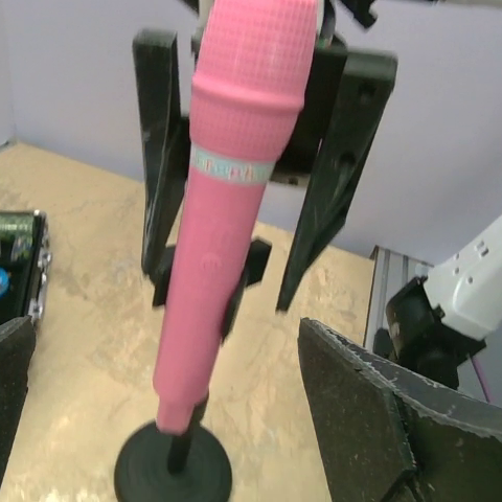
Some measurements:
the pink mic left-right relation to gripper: Right
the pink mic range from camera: 154 millimetres
